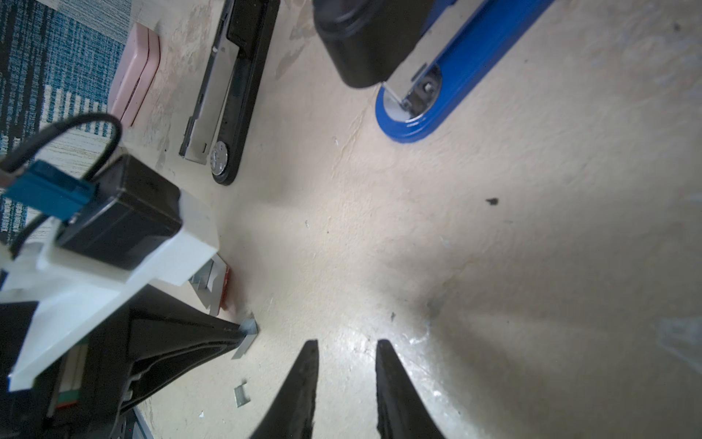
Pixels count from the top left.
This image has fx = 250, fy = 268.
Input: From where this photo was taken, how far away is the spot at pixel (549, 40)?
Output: 9.4 centimetres
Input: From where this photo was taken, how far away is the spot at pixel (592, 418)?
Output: 8.0 centimetres
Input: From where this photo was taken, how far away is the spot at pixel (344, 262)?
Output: 14.3 centimetres
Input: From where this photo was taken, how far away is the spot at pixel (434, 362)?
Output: 11.0 centimetres
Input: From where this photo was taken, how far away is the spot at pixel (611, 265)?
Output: 8.0 centimetres
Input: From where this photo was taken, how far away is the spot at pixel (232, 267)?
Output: 21.4 centimetres
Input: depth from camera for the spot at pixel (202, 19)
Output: 29.5 centimetres
